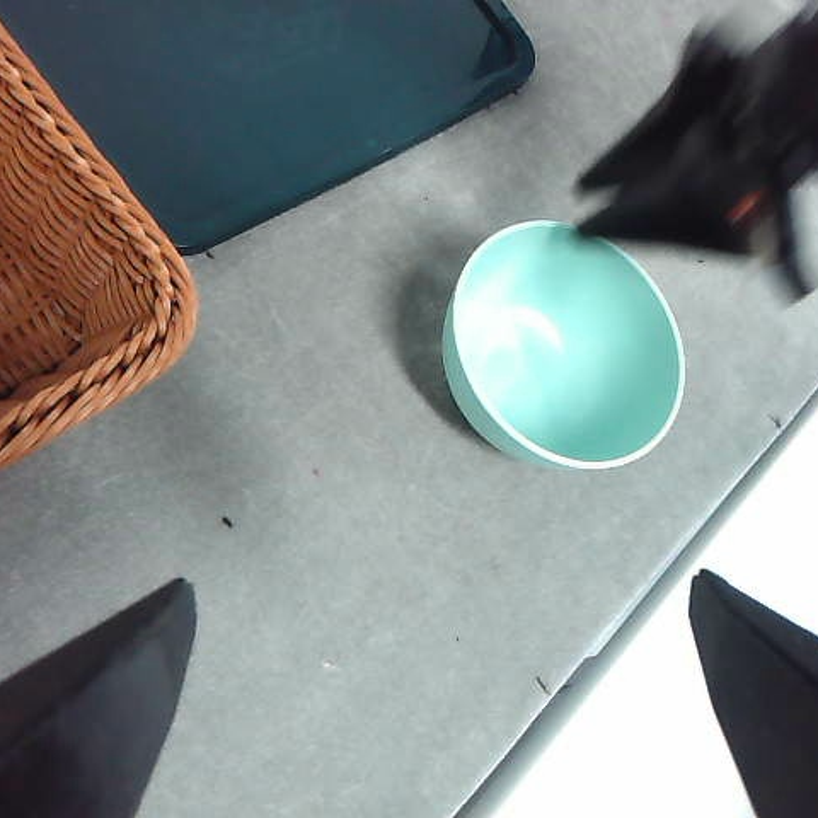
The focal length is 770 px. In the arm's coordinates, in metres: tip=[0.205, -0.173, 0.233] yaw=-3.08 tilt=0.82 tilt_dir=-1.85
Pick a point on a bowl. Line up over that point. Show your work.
Bowl: pixel (564, 341)
Where the gripper would land: (269, 685)
Error right in the picture ≈ 0.139 m
Error up in the picture ≈ 0.173 m
Picture right, in the arm's axes = (cos(yaw), sin(yaw)) = (cos(-3.08), sin(-3.08)) = (-0.998, -0.062)
Picture up, in the arm's axes = (-sin(yaw), cos(yaw)) = (0.062, -0.998)
Move = error right · picture right + error up · picture up = 0.139 · (-0.998, -0.062) + 0.173 · (0.062, -0.998) = (-0.128, -0.181) m
Target = tip + move = (0.205, -0.173) + (-0.128, -0.181) = (0.077, -0.354) m
Length of the move = √((-0.128)² + (-0.181)²) = 0.222 m
Lined up before the move (within 0.02 m)? 0.222 ≥ 0.02, so no
